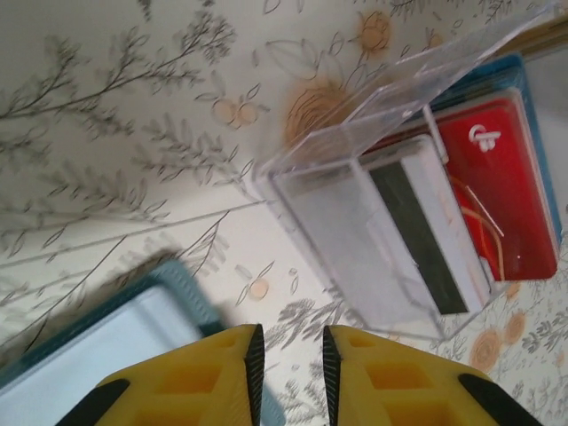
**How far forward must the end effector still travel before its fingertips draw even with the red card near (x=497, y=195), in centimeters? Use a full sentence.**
Measured along the approach axis, the fingertips are short of the red card near (x=497, y=195) by 5.3 cm.

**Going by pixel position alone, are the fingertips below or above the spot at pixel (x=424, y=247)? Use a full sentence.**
In the image, the fingertips are below the spot at pixel (x=424, y=247).

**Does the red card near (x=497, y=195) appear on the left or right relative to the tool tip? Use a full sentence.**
To center on the red card near (x=497, y=195), the arm must translate right.

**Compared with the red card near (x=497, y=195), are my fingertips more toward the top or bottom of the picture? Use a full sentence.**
The fingertips are nearer the bottom of the picture than the red card near (x=497, y=195).

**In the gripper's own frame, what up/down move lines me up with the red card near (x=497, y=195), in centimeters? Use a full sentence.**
The up/down offset of the red card near (x=497, y=195) from the tool axis, in the tool frame, is 2.0 cm up.

